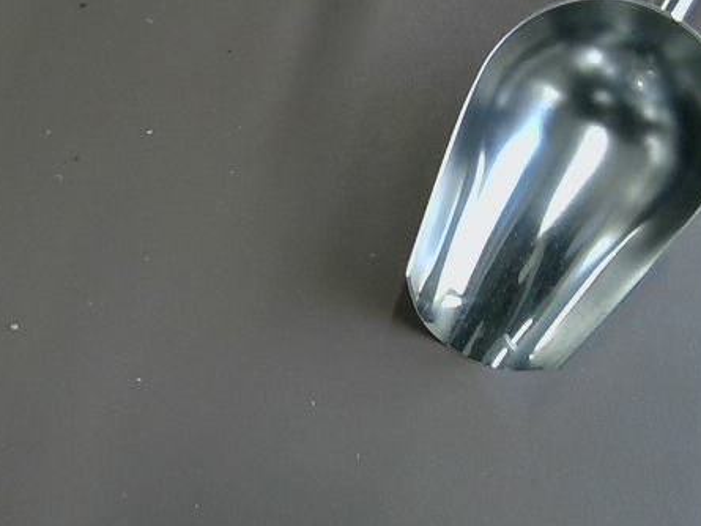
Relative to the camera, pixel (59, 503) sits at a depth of 11 in.
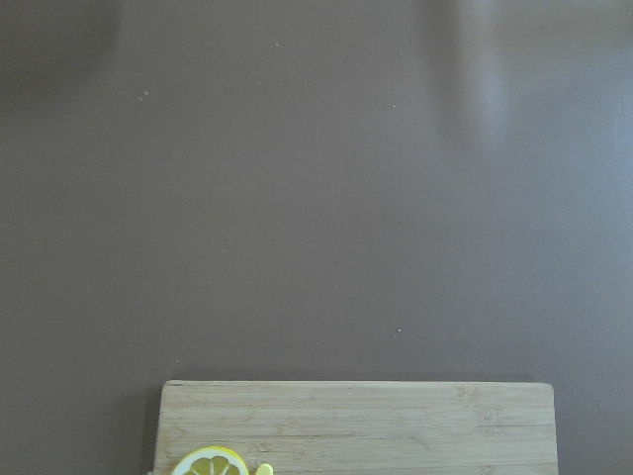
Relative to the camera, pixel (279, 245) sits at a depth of 15 in.
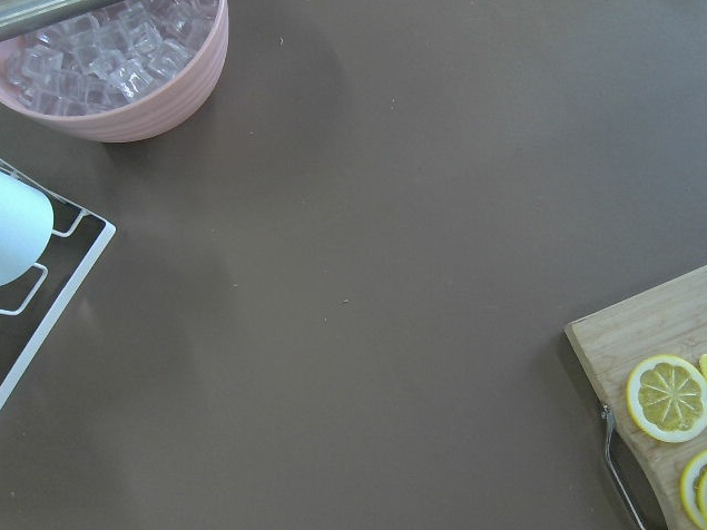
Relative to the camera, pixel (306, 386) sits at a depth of 16 in.
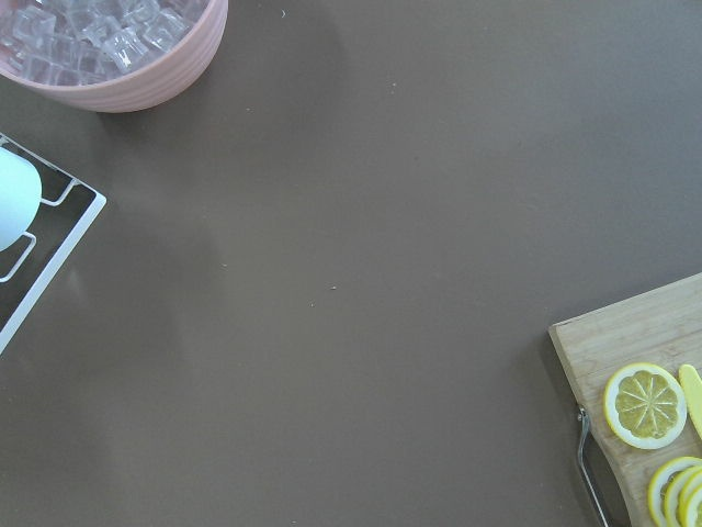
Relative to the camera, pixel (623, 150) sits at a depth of 17 in.
